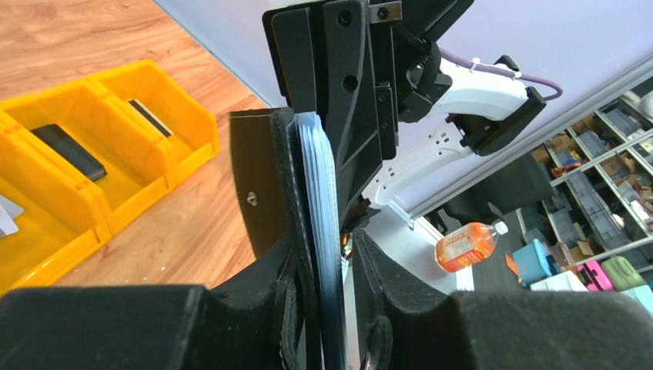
Measured end to end, the orange bottle is approximately 21 centimetres.
A grasp on the orange bottle requires a jaw opening of about 10 centimetres.
Measured from the camera, the yellow plastic bin at pixel (137, 81) is 53 centimetres away.
